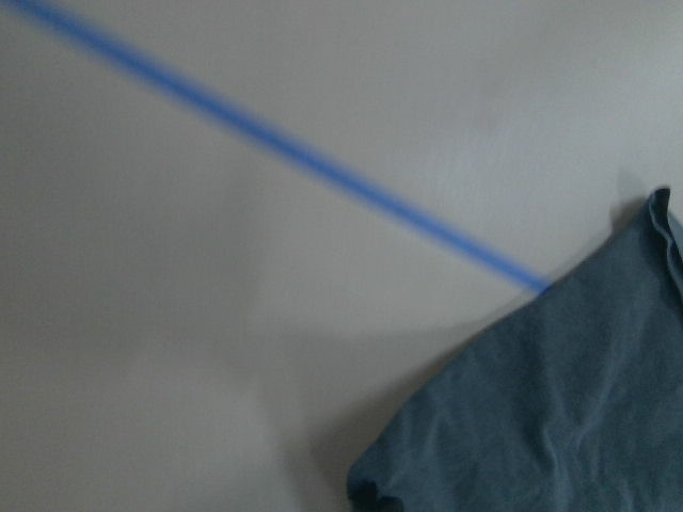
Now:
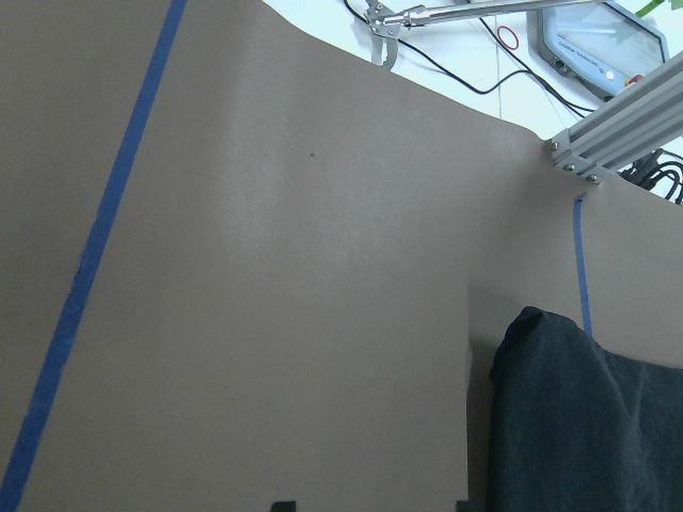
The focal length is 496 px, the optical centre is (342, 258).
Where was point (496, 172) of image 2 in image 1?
out of view
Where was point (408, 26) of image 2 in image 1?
out of view
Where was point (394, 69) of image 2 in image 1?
out of view
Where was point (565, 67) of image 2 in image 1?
out of view
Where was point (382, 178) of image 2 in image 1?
out of view
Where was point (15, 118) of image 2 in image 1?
out of view
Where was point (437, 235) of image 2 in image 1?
out of view
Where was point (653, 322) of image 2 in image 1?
out of view
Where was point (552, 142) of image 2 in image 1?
out of view
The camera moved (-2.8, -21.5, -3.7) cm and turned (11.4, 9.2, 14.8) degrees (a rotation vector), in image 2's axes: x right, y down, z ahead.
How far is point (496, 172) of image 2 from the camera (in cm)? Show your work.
Match in image 1: out of view, so can't triangulate
Depth by eye ~ 46.1 cm
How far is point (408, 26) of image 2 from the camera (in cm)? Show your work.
Match in image 1: out of view, so can't triangulate
Depth by eye ~ 61.3 cm
